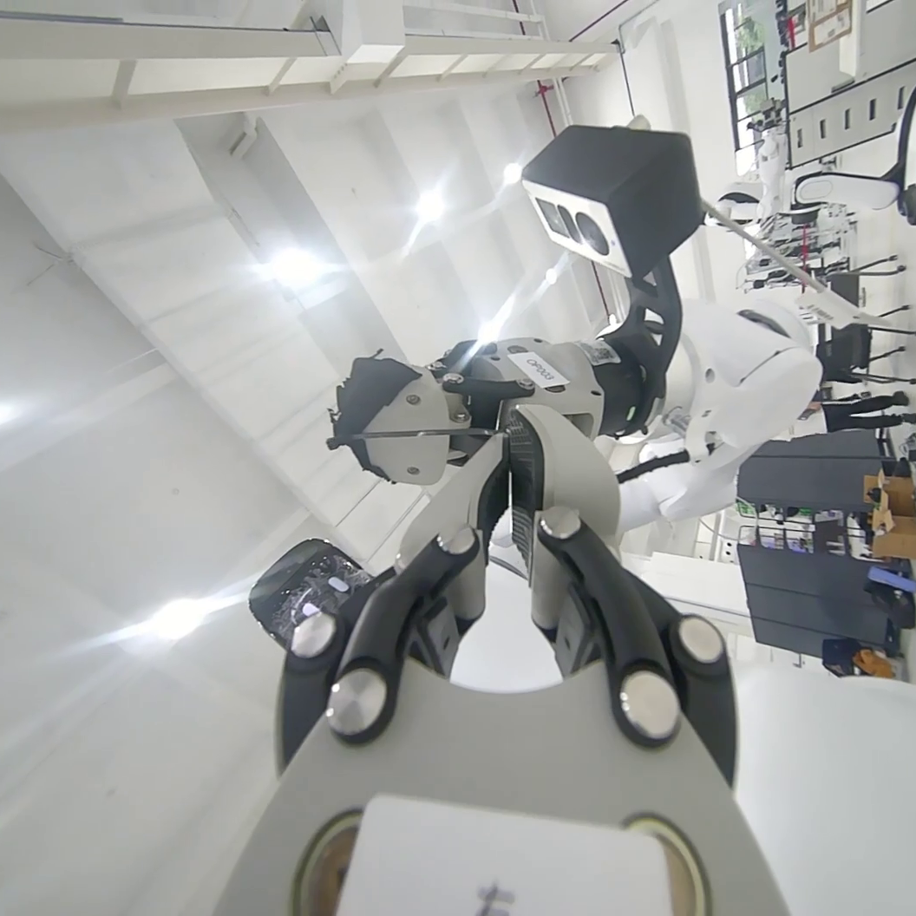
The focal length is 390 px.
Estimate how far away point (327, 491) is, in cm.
311.1
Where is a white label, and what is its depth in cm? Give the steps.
Pixel: (420, 857)
Edge pixels: (353, 855), (664, 855)
Apparent span = 664 - 353 = 311 px
Physical span ~ 3.8 cm
Distance = focal length * physical span / apparent span = 390 * 3.8 / 311 = 4.8 cm
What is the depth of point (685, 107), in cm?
508.9
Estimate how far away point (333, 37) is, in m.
2.48
